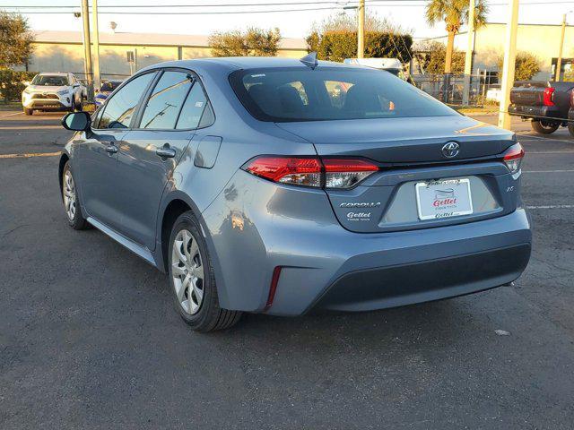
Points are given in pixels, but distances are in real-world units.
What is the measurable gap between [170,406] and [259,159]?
124cm

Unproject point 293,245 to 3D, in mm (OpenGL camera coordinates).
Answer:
(32, -143, -2920)

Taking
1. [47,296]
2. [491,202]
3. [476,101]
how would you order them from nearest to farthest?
[491,202] → [47,296] → [476,101]

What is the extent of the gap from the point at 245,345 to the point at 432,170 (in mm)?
1434

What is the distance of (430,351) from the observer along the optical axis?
11.3ft

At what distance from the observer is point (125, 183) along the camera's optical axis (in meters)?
4.40

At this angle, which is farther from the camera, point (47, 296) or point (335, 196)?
point (47, 296)

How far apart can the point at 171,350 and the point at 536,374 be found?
195cm

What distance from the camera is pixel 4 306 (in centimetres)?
406

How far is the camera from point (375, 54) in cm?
3928

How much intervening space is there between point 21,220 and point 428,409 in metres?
5.10

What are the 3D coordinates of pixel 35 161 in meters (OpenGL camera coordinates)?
(-4.52, 0.96, -11.03)

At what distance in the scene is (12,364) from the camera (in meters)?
3.25

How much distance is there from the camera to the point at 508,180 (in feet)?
11.1

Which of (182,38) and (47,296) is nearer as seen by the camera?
(47,296)

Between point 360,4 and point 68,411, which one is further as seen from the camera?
point 360,4

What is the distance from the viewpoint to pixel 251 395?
2953 millimetres

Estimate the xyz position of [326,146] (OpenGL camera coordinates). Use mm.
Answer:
(190, 326, -2914)

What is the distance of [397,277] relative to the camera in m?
2.99

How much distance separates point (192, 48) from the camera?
174 feet

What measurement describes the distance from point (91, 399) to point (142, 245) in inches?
60.5

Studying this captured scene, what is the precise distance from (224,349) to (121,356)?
22.1 inches

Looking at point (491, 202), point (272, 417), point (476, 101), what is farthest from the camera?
point (476, 101)
